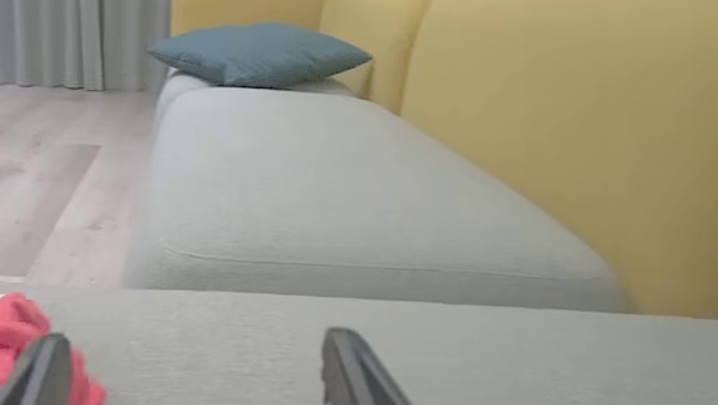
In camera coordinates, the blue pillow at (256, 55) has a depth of one hundred seventy-four centimetres.
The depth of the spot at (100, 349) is thirty-seven centimetres.
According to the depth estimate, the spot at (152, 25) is three hundred fifty-four centimetres from the camera.
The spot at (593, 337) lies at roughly fifty-one centimetres from the camera.
